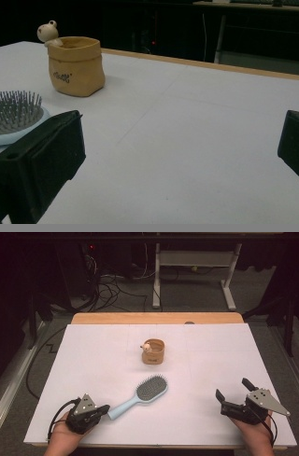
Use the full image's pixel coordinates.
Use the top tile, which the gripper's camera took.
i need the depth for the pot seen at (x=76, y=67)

Around 29.0 cm

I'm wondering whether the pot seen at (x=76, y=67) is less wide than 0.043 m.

No

